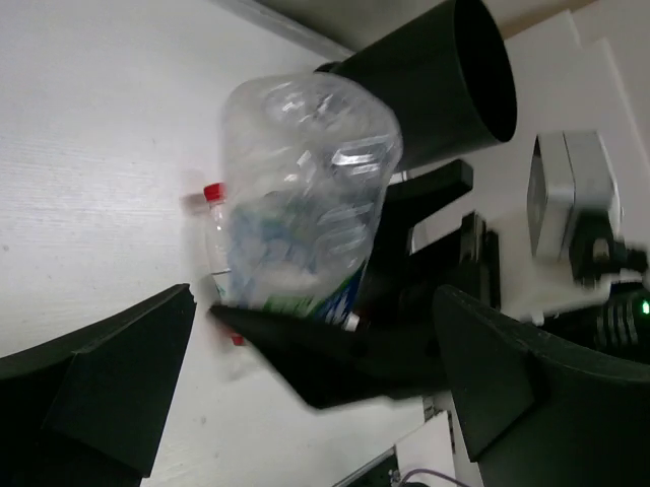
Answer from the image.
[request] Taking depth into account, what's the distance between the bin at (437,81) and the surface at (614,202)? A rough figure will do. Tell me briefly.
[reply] Just about 40 centimetres.
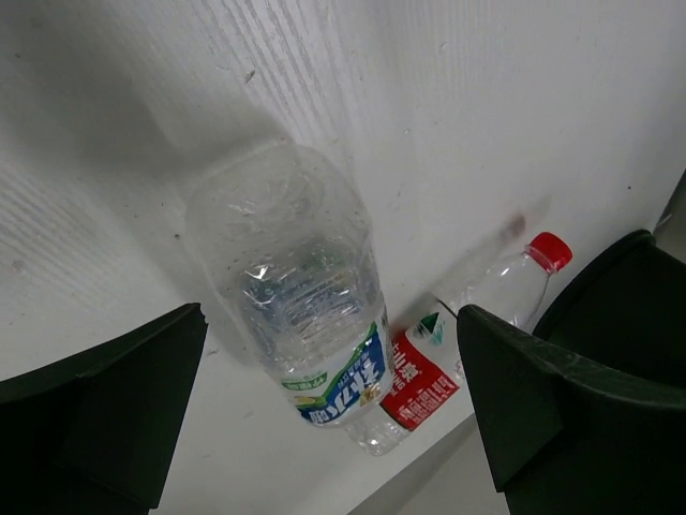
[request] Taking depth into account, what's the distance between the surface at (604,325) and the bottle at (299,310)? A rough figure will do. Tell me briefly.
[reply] Just about 48 centimetres.
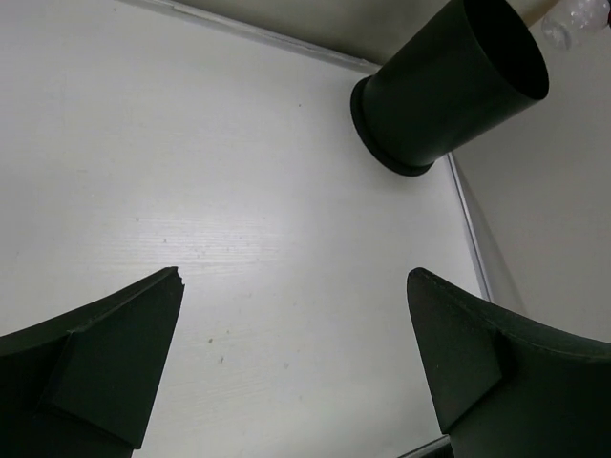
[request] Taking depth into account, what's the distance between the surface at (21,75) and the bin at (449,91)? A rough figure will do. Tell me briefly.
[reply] Just about 57 centimetres.
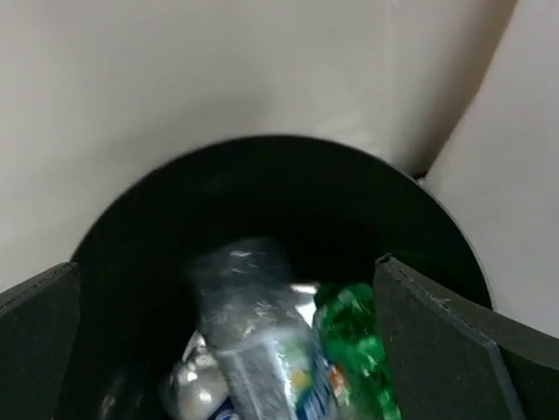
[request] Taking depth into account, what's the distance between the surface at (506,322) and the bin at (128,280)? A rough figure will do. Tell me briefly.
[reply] Just about 25 centimetres.
